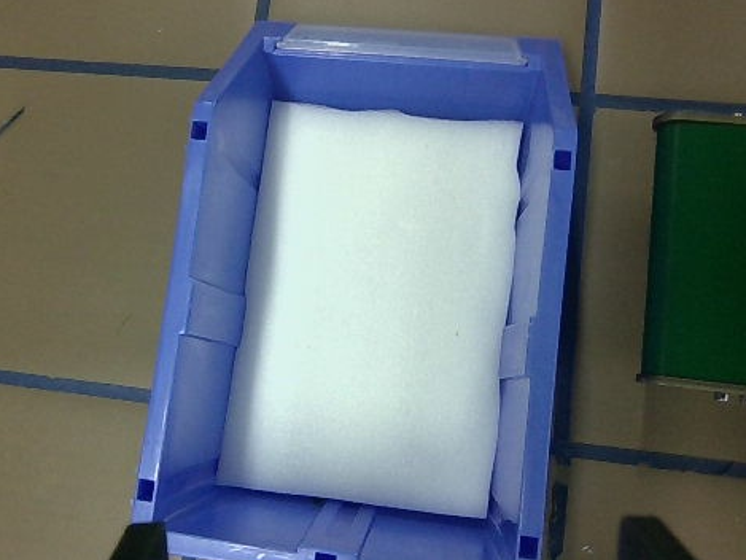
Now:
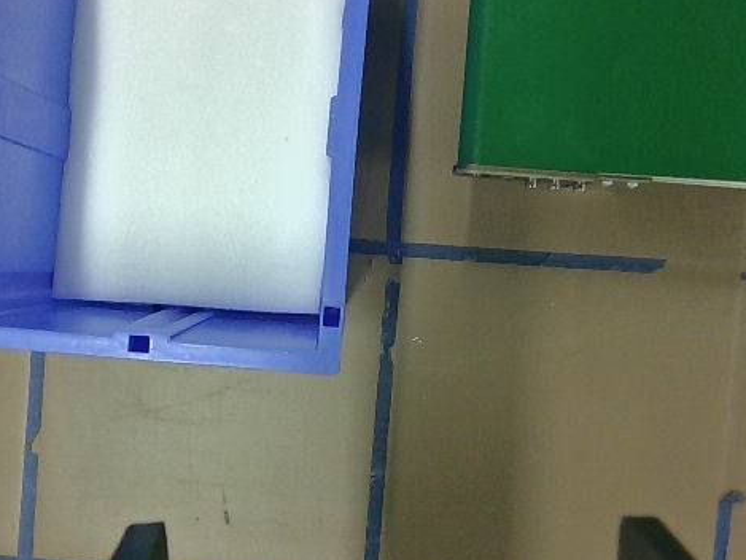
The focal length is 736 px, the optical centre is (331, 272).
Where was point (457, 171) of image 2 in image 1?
[641, 379]
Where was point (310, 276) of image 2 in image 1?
[479, 478]
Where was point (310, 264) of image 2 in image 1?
[479, 466]
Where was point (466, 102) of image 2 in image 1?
[652, 311]
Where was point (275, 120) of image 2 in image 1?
[446, 315]
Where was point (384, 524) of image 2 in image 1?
out of view
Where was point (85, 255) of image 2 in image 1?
[250, 443]
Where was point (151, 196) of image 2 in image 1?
[319, 386]
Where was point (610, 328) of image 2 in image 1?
out of view
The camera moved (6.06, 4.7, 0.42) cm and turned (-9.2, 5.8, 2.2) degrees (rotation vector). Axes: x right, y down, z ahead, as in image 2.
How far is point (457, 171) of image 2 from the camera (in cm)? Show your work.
Match in image 1: (641, 379)
Lens distortion: small
With the camera's turn undone = (641, 379) rotated by (9.2, -5.8, -2.2) degrees = (556, 248)
Disparity in x = 556 − 457 = 99 px
Pixels from centre = 556 − 331 = 225 px
Depth = (focal length × move right − pixels from centre × move ahead) ÷ disparity = (736 × 6.06 − 225 × 0.42) ÷ 99 = (4460.16 − 94.5) ÷ 99 = 4365.66 ÷ 99 = 44.1 cm
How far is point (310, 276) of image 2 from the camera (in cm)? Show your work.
Match in image 1: (479, 478)
Lens distortion: small
With the camera's turn undone = (479, 478) rotated by (9.2, -5.8, -2.2) degrees = (405, 349)
Disparity in x = 405 − 310 = 95 px
Pixels from centre = 405 − 331 = 74 px
Depth = (focal length × move right − pixels from centre × move ahead) ÷ disparity = (736 × 6.06 − 74 × 0.42) ÷ 95 = (4460.16 − 31.08) ÷ 95 = 4429.08 ÷ 95 = 46.6 cm
